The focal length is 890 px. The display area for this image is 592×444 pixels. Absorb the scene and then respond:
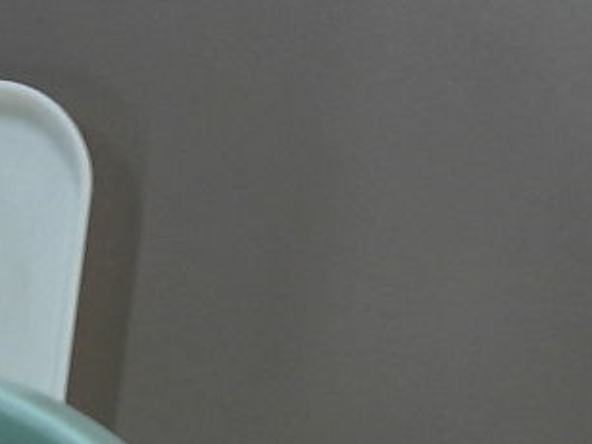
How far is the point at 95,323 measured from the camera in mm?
308

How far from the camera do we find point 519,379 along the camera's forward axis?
30.4 centimetres

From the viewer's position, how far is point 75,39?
1.020 feet

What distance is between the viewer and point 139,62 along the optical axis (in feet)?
1.02

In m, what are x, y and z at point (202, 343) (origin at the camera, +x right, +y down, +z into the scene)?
(-0.032, 0.042, 0.307)

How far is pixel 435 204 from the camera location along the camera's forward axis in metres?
0.31

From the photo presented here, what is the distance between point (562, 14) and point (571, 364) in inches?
4.54

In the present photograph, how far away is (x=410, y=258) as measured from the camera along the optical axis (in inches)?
12.05

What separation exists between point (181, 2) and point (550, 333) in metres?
0.17

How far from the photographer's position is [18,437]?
193 millimetres

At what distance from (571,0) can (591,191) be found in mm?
63

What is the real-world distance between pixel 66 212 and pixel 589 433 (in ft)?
0.63

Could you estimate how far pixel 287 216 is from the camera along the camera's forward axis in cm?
30.7

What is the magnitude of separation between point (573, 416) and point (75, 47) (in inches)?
8.30

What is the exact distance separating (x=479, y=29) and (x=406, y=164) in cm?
5.0

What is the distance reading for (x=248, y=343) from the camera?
12.06 inches

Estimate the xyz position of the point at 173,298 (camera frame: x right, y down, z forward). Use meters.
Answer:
(-0.043, 0.027, 0.307)

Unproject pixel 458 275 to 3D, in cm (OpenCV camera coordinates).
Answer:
(5.4, 1.8, 30.6)
